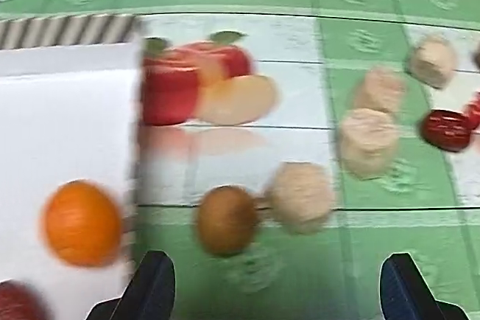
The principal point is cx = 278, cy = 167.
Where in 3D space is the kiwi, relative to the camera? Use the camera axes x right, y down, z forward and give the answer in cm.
-1.9, 2.4, 17.1

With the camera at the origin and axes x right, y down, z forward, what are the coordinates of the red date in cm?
-9.5, 5.9, 14.3

